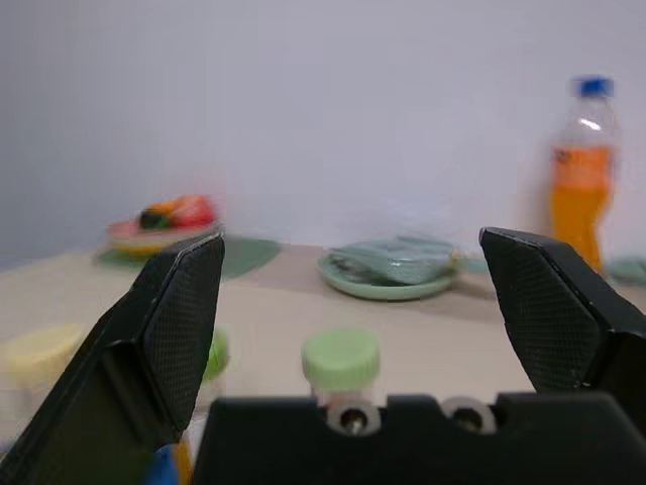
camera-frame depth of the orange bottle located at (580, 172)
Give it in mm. About 434 mm.
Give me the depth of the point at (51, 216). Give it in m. Depth: 0.991 m.
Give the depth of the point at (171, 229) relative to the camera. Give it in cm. It's roughly 71.6 cm from the lens.
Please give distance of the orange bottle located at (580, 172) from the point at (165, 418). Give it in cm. Estimated: 49.4 cm.
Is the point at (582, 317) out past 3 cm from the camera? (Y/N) Y
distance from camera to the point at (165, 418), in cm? Around 6.8 cm.
